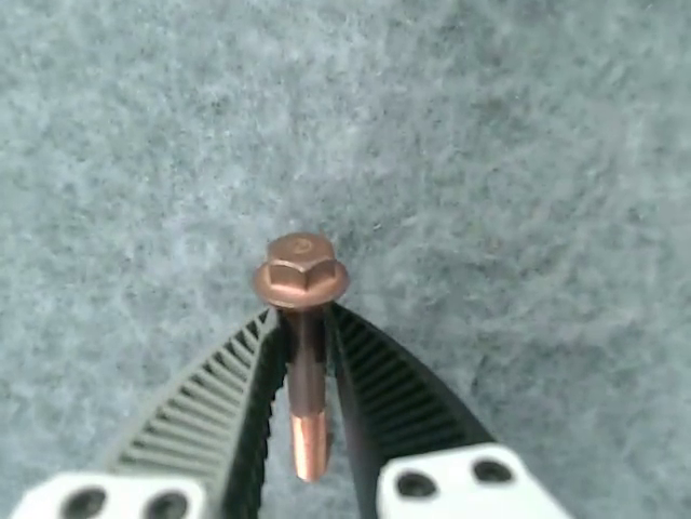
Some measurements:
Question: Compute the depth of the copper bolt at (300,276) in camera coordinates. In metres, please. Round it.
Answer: about 0.11 metres

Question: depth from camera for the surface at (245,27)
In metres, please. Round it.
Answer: about 0.14 metres

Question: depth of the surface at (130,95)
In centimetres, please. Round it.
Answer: about 14 centimetres

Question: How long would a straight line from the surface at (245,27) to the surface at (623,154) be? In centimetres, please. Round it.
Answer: about 12 centimetres

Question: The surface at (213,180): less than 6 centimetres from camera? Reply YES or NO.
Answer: NO

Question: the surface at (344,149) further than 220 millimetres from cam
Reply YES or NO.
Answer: NO

